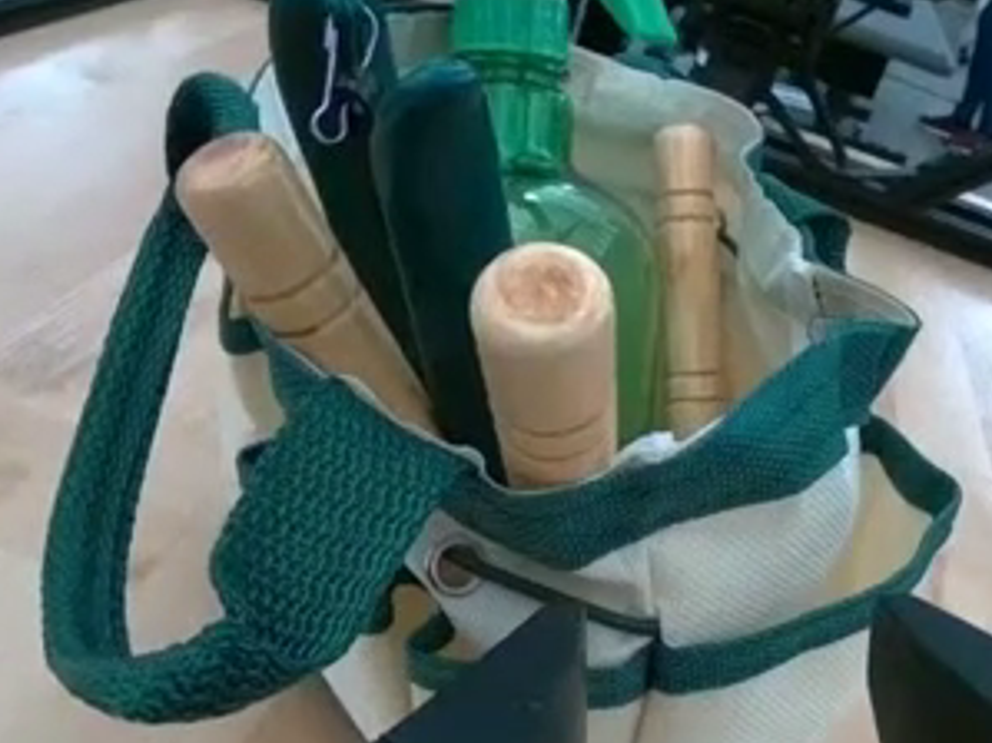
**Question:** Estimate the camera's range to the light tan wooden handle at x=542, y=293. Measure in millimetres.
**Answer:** Roughly 122 mm from the viewpoint.

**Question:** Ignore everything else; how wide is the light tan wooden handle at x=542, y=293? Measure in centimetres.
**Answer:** 1.6 cm

